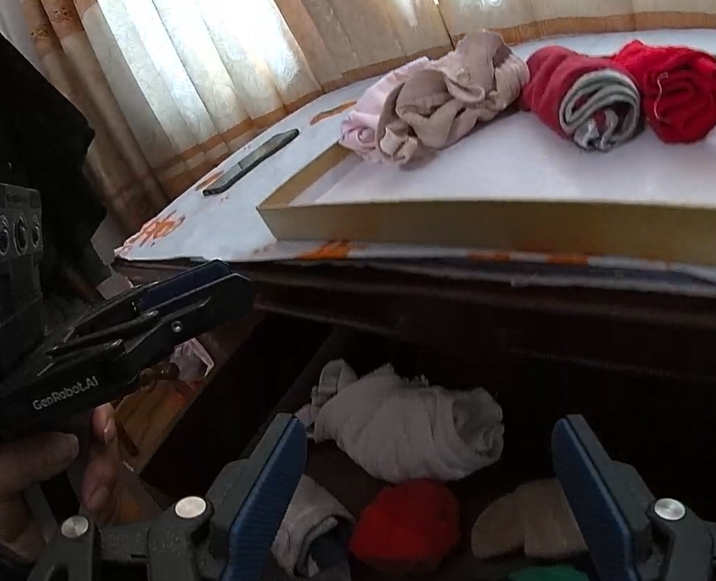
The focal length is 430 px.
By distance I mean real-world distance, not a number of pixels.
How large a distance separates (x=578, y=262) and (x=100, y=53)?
5.322 ft

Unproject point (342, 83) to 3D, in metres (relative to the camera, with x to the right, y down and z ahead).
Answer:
(-0.044, -0.420, 0.812)

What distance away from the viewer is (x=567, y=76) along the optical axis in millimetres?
219

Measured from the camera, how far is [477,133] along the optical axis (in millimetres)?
314

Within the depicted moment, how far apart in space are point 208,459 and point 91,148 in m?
1.532

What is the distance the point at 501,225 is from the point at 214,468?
0.979 feet

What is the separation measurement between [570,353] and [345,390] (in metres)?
0.176

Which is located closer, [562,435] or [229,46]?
[562,435]

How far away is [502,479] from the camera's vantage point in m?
0.260

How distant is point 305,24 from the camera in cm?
74.1

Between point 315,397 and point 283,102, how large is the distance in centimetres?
78.3

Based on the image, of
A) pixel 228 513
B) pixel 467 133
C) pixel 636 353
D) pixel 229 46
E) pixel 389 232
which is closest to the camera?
pixel 228 513

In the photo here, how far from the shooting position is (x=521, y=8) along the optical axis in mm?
522

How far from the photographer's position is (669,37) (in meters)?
0.377

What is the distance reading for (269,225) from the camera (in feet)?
0.991

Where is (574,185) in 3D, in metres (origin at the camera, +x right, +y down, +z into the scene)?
(0.114, -0.058, 0.207)

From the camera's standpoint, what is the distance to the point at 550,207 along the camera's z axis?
149 mm

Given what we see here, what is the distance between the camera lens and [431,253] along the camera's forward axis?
0.645ft

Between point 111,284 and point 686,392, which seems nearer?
point 686,392

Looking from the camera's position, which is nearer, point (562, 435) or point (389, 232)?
point (562, 435)

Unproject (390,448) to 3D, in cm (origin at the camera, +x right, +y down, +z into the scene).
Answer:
(1.9, 10.1, 26.4)

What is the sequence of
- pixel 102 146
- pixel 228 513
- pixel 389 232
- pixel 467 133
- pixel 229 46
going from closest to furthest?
1. pixel 228 513
2. pixel 389 232
3. pixel 467 133
4. pixel 229 46
5. pixel 102 146

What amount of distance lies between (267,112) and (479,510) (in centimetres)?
90.7
